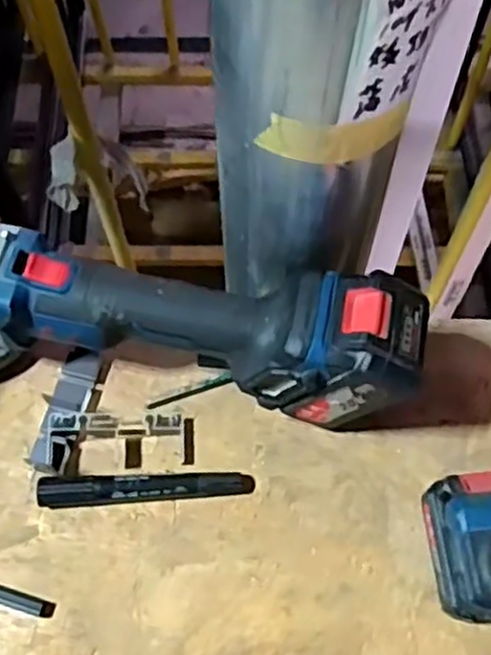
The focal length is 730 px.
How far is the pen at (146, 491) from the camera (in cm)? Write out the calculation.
Edges: (36, 494), (255, 487)
Actual size parallel to the image plane ≈ 15.1 cm
Apparent size = √((255 - 36)² + (494 - 487)²) = 219 px
Distance from the camera = focal length · actual size / apparent size = 730 · 15.1 / 219 = 50.3 cm
